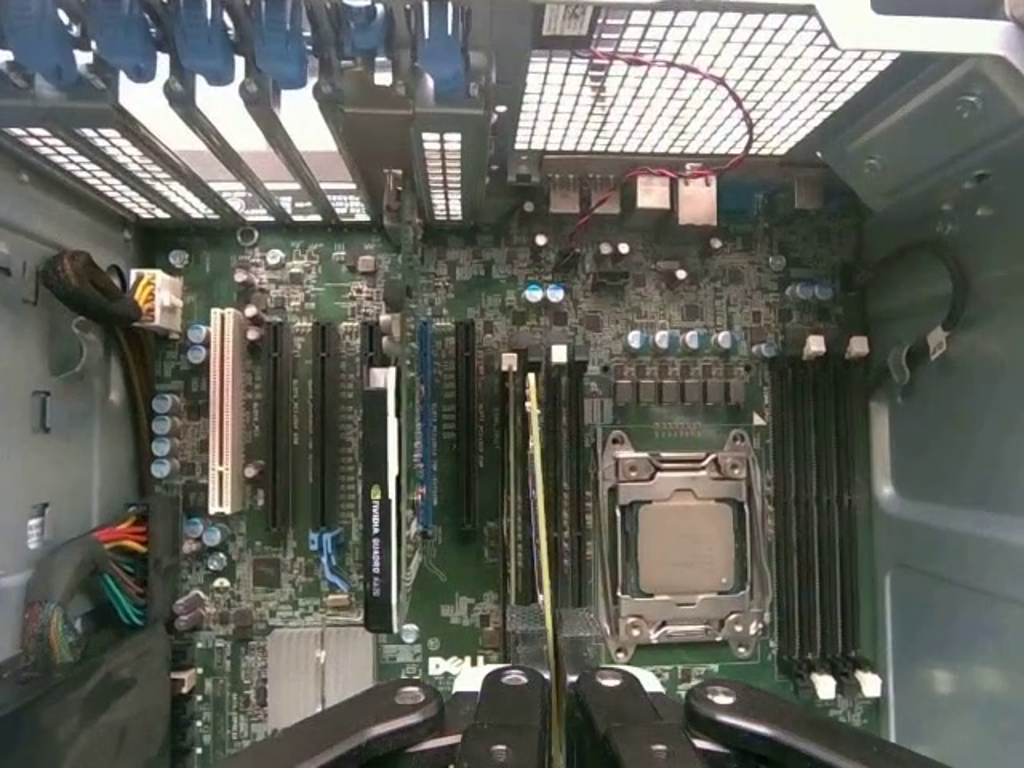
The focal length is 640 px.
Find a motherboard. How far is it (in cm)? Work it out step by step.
Location: (346, 447)
Edges: (171, 499), (857, 462)
Size in the image = sqrt((857 - 171)^2 + (499 - 462)^2) = 687 px
Real size: about 30.4 cm
Depth = focal length * real size / size in the image = 640 * 30.4 / 687 = 28.3 cm
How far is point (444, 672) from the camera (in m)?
0.276
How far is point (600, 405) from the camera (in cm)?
28.7
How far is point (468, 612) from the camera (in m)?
0.279
